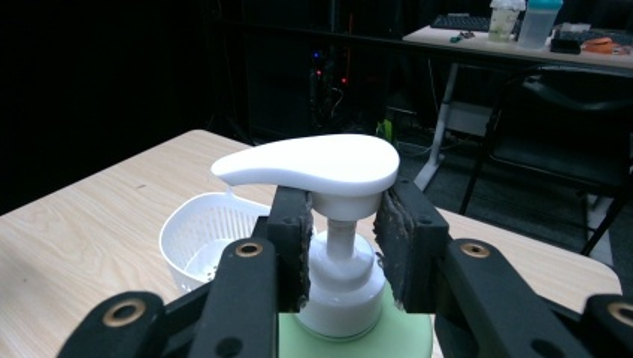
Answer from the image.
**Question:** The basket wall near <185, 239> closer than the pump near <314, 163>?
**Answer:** no

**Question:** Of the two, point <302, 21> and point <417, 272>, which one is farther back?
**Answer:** point <302, 21>

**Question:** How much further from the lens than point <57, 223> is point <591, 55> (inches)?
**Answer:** around 16.9in

